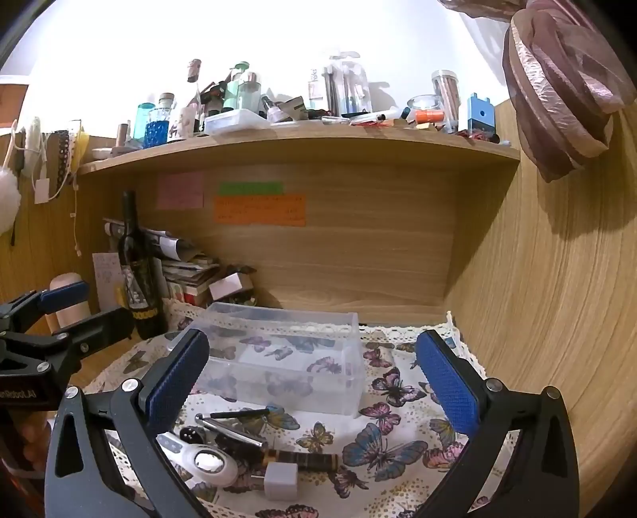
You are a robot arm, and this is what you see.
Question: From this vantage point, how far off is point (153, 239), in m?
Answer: 0.410 metres

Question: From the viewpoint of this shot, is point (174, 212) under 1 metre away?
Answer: yes

